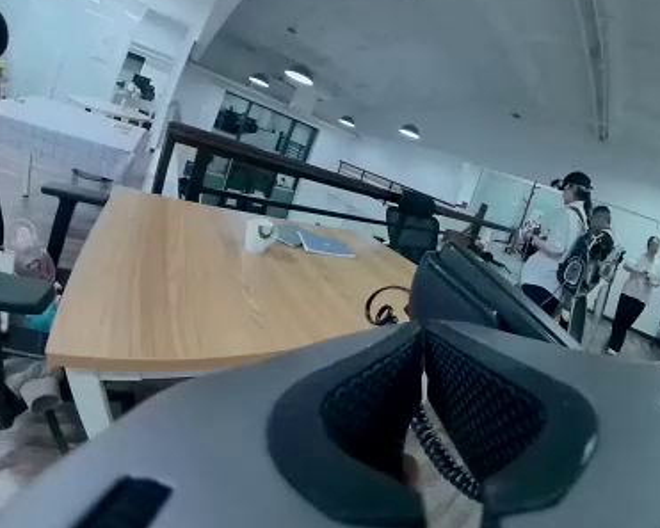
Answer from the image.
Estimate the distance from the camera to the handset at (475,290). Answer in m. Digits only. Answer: 0.123
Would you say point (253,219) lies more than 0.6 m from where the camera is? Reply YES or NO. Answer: YES
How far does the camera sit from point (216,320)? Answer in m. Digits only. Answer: 0.533
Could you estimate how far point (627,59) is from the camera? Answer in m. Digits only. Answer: 1.149
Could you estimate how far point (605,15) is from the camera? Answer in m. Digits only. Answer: 0.851
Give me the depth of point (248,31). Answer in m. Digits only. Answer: 4.317
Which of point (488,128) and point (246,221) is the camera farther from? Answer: point (488,128)
